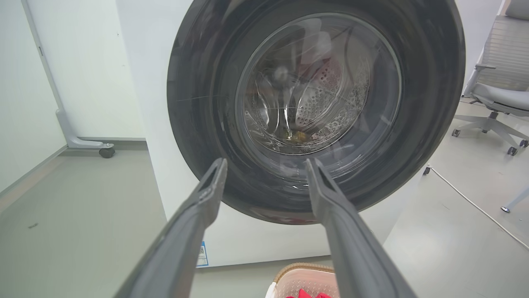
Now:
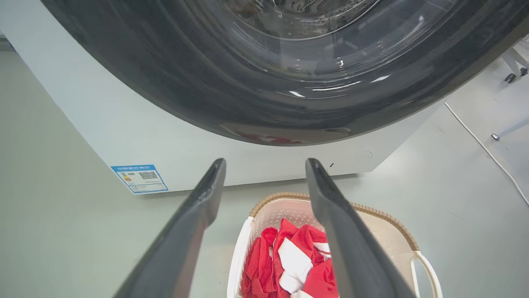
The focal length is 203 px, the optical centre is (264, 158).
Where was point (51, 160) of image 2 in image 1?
[121, 238]
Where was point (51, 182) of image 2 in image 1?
[119, 255]
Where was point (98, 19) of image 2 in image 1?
[198, 159]
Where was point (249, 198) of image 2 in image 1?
[271, 274]
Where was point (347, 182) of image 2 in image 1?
hidden
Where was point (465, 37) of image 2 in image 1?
[400, 152]
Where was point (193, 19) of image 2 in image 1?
[242, 155]
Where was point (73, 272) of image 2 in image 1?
out of view
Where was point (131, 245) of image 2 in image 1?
out of view
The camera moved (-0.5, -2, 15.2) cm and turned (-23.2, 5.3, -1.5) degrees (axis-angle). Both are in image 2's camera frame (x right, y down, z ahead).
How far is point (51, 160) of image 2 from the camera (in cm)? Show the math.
In image 1: (121, 238)
Lens distortion: too large to triangulate
Estimated depth ≈ 41.9 cm
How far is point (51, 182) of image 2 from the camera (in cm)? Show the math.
In image 1: (119, 255)
Lens distortion: too large to triangulate
Estimated depth ≈ 39.8 cm
